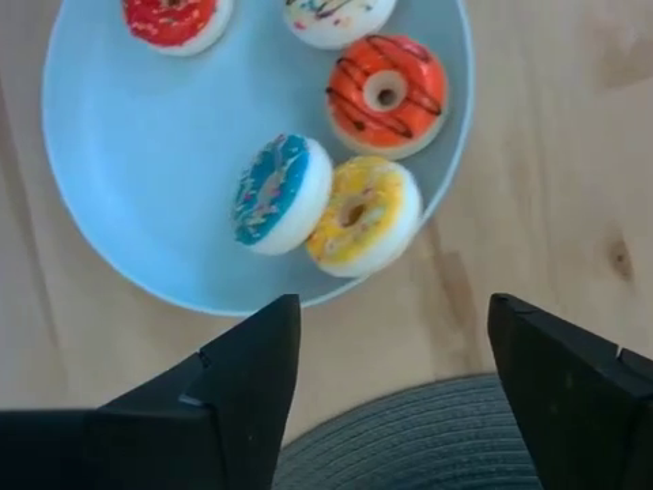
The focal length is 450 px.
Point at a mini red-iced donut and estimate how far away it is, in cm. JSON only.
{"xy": [178, 25], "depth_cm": 18.4}
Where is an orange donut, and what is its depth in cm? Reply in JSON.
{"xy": [387, 90], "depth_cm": 17.0}
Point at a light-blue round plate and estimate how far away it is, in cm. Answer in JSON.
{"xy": [161, 121], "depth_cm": 20.3}
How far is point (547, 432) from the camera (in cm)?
8.4
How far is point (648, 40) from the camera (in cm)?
17.5
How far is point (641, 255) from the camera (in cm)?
17.5
